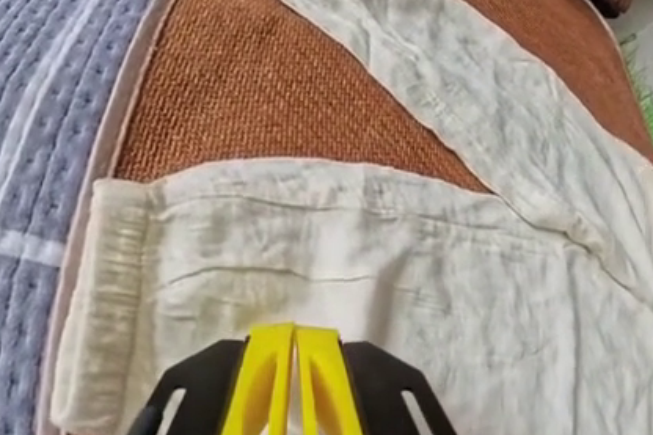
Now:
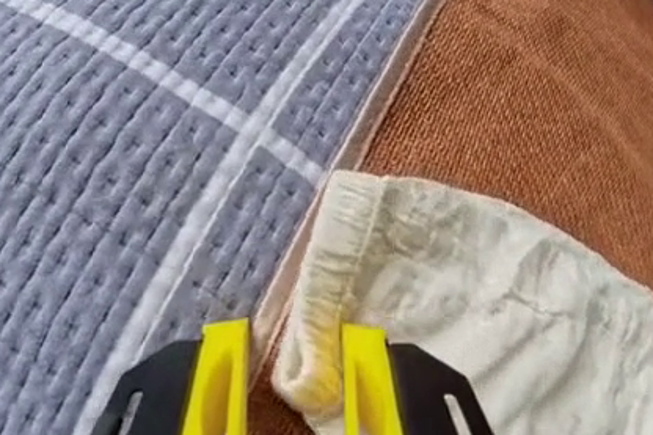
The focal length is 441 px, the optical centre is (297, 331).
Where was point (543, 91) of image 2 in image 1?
[321, 46]
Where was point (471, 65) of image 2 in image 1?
[221, 52]
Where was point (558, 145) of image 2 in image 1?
[353, 97]
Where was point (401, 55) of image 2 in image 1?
[127, 77]
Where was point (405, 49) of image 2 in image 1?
[132, 68]
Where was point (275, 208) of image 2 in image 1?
[20, 309]
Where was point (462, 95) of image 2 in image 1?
[215, 90]
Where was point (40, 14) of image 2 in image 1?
out of view
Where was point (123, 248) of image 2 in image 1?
out of view
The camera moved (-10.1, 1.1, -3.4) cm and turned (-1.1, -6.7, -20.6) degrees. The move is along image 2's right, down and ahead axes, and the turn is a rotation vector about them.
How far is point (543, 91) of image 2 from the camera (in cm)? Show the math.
Same point in image 1: (321, 46)
Lens distortion: too large to triangulate
Depth ≈ 37.6 cm
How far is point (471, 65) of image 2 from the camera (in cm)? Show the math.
Same point in image 1: (221, 52)
Lens distortion: too large to triangulate
Depth ≈ 34.5 cm
